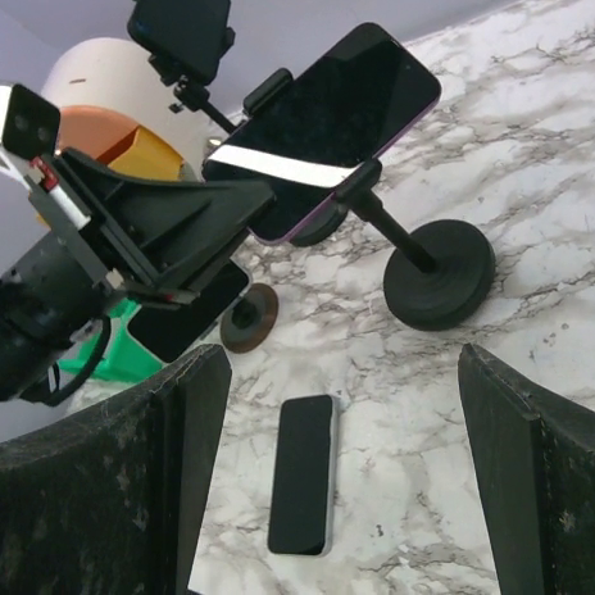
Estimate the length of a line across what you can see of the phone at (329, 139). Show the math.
Actual size ≈ 6.3 cm
Endpoints: (285, 92), (355, 167)
Apparent size = √((355 − 285)² + (167 − 92)²) = 103 px
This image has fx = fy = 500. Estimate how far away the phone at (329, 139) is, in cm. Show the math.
Distance = focal length × actual size / apparent size = 500 × 6.3 / 103 = 30.6 cm
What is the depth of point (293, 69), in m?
0.811
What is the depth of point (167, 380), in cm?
11.1
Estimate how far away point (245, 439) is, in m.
0.550
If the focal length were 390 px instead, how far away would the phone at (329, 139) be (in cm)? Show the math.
Distance = focal length × actual size / apparent size = 390 × 6.3 / 103 = 23.9 cm
